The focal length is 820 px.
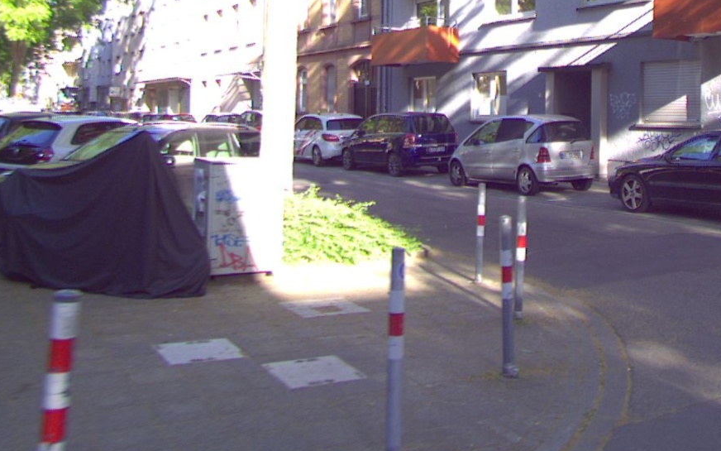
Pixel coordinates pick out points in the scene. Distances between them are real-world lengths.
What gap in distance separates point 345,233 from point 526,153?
783 centimetres

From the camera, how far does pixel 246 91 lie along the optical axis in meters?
42.9

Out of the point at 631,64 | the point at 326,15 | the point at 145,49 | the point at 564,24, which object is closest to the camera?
the point at 631,64

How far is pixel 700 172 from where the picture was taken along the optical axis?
12163 millimetres

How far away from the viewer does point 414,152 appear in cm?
2077

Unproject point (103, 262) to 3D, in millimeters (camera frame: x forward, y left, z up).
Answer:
(7362, 2117, -270)

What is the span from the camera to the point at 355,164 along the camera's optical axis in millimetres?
23726

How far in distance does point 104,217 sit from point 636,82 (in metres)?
13.8

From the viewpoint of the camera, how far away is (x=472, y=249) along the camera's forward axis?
1052cm

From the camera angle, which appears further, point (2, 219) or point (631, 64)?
point (631, 64)

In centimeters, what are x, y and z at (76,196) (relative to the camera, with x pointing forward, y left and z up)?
(741, 238, 26)

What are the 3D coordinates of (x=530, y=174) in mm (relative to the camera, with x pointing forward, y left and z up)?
(16413, -3464, 983)

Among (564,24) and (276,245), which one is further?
(564,24)

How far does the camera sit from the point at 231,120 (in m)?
13.2

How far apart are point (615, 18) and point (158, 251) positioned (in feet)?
46.7

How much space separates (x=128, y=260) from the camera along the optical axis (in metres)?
7.36

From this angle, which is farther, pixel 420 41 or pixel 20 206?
pixel 420 41

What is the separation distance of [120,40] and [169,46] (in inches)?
644

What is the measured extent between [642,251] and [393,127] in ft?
41.1

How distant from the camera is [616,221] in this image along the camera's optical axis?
12.3 m

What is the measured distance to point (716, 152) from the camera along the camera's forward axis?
11.9 metres

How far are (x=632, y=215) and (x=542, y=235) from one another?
244 cm

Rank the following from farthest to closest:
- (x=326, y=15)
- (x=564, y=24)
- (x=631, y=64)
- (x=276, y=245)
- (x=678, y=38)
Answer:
1. (x=326, y=15)
2. (x=564, y=24)
3. (x=631, y=64)
4. (x=678, y=38)
5. (x=276, y=245)
